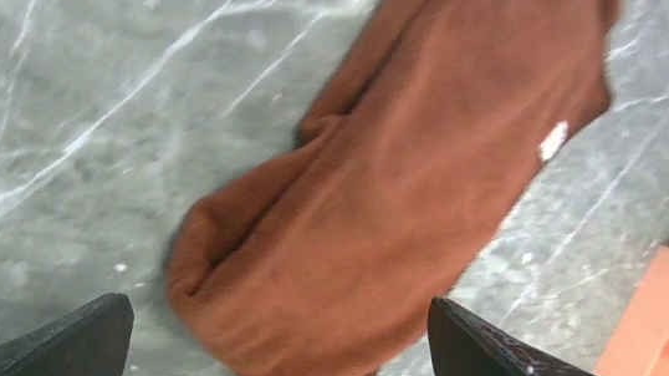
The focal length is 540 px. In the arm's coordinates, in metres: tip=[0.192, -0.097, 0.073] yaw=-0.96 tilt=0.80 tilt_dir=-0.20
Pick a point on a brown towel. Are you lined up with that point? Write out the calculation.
Brown towel: pixel (318, 252)
Going straight down, the gripper lands at: (180, 238)
Error right in the image ≈ 0.057 m
Error up in the image ≈ -0.015 m
Image right, in the arm's axes = (cos(yaw), sin(yaw)) = (cos(-0.96), sin(-0.96)) = (0.574, -0.819)
Image up, in the arm's axes = (-sin(yaw), cos(yaw)) = (0.819, 0.574)
Move = error right * image right + error up * image up = 0.057 * (0.574, -0.819) + (-0.015) * (0.819, 0.574) = (0.020, -0.055) m
Goal = tip + move = (0.192, -0.097) + (0.020, -0.055) = (0.212, -0.152) m
Length of the move = sqrt(0.020^2 + (-0.055)^2) = 0.059 m
Lined up (within 0.02 m)? 0.059 >= 0.02, so no
